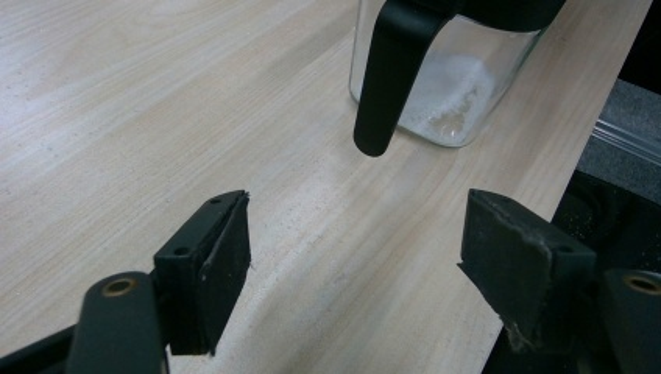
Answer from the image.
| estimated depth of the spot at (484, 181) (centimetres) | 16.3 |
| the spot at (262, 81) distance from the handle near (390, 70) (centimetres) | 9.9 |
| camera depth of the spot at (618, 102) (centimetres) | 99.4 |
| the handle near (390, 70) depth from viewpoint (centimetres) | 11.2 |
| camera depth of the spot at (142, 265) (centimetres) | 13.2 |
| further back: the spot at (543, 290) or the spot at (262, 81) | spot at (262, 81) |
